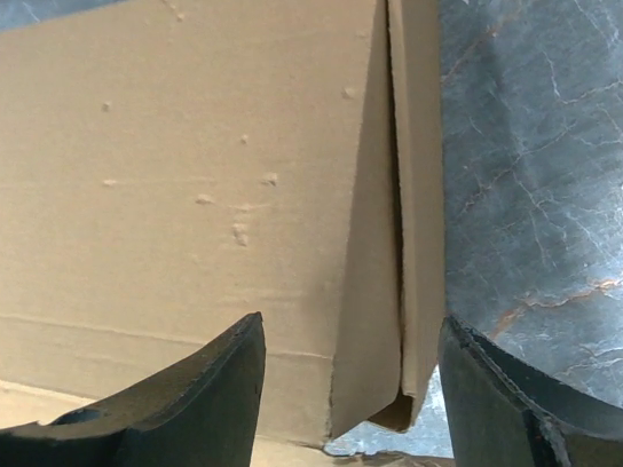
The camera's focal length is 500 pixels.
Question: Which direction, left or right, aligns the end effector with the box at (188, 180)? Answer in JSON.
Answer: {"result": "left"}

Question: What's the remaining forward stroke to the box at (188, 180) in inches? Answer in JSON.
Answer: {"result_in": 2.6}

